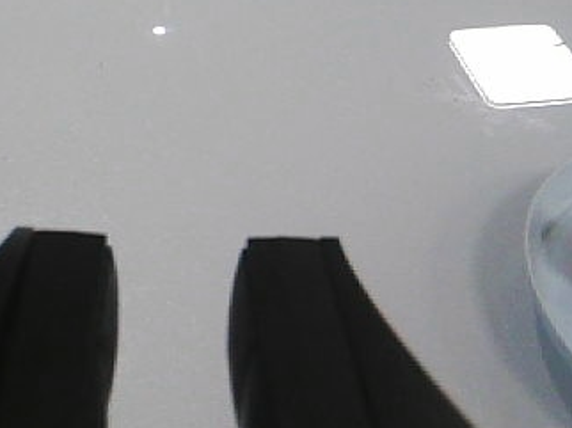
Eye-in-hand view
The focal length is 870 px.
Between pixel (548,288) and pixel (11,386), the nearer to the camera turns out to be pixel (11,386).
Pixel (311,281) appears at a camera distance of 10.8 cm.
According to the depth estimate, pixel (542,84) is 51.5 cm from the camera.
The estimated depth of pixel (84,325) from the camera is 9.6 cm.
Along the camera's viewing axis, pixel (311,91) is 49.2 cm out.
